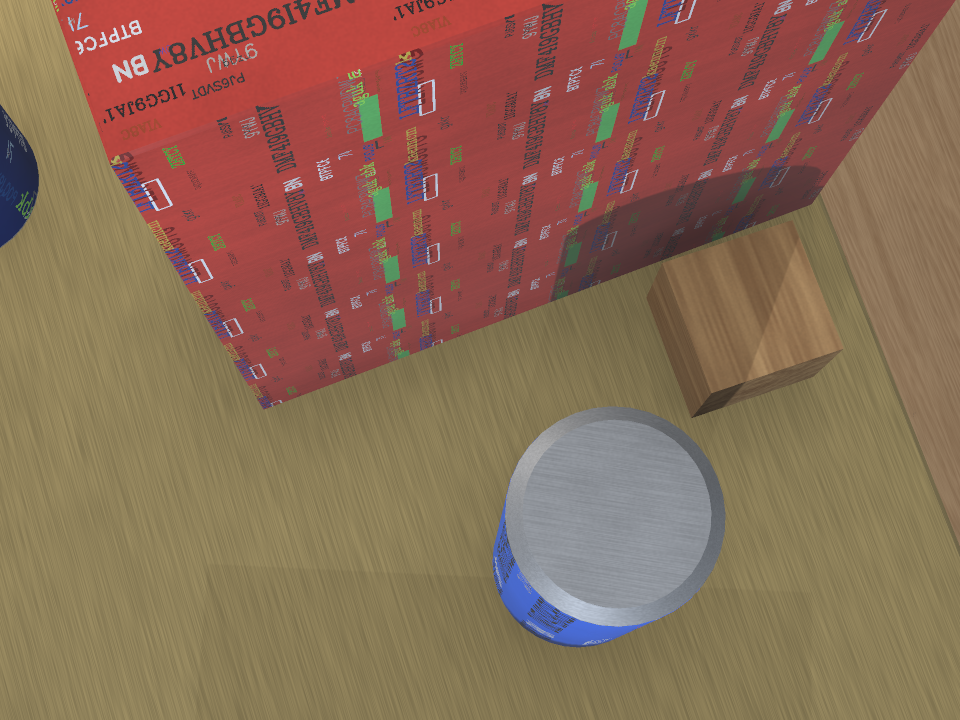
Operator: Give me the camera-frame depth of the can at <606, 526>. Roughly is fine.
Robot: around 39 cm
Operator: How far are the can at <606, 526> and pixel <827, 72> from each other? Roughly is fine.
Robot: around 13 cm
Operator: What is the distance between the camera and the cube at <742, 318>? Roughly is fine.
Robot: around 49 cm
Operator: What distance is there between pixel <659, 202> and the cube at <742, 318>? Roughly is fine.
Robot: around 5 cm
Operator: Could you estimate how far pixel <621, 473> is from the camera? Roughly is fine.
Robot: around 39 cm
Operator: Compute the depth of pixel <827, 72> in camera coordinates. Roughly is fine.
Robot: around 40 cm
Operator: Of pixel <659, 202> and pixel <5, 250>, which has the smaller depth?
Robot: pixel <659, 202>
